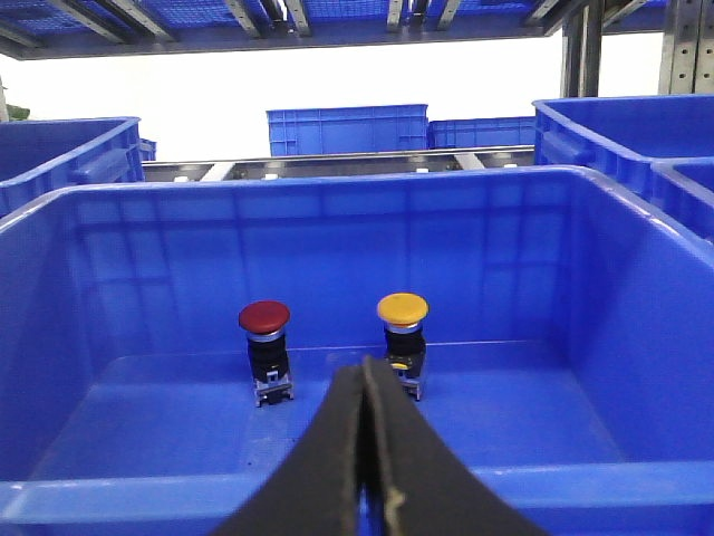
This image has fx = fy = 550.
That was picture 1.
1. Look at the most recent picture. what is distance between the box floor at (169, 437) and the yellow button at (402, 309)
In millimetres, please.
198
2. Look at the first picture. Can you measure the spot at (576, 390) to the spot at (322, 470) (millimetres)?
412
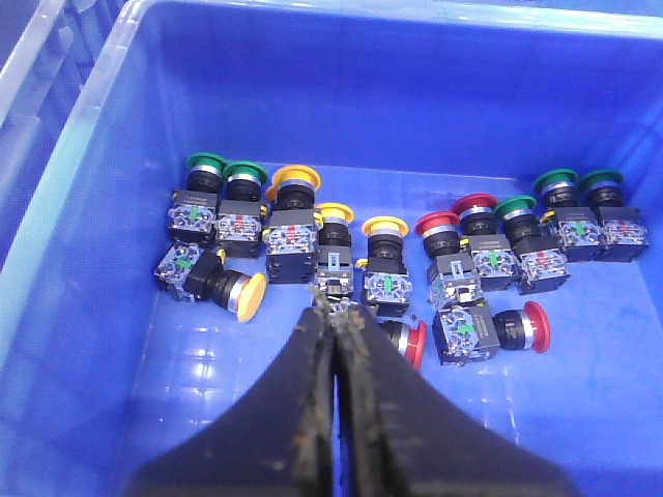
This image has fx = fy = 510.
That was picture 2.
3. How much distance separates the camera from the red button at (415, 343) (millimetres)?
359
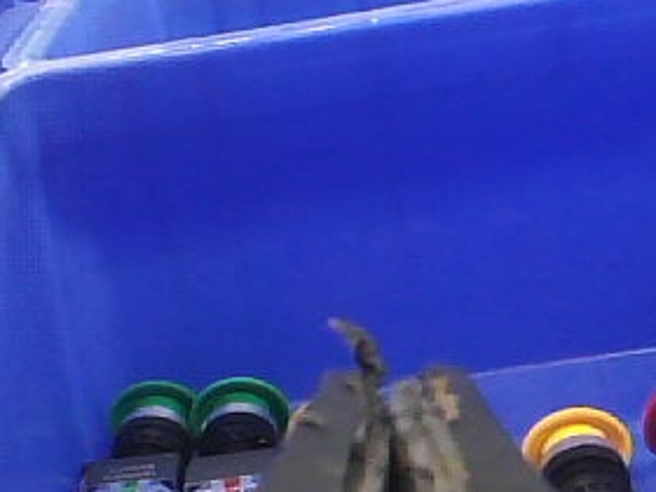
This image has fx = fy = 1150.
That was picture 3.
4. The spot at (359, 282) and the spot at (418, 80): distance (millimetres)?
86
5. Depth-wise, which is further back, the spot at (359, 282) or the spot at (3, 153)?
spot at (359, 282)
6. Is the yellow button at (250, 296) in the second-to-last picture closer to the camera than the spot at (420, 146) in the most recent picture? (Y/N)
Y.
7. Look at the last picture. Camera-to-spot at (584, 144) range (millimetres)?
435
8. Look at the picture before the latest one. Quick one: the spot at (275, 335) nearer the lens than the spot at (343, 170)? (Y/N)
Y.
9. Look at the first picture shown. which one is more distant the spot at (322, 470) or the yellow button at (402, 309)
yellow button at (402, 309)
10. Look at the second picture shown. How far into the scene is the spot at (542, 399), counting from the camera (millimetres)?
368
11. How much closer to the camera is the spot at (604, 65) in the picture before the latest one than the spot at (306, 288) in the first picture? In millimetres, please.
94
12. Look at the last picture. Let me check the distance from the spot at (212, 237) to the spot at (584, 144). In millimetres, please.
148
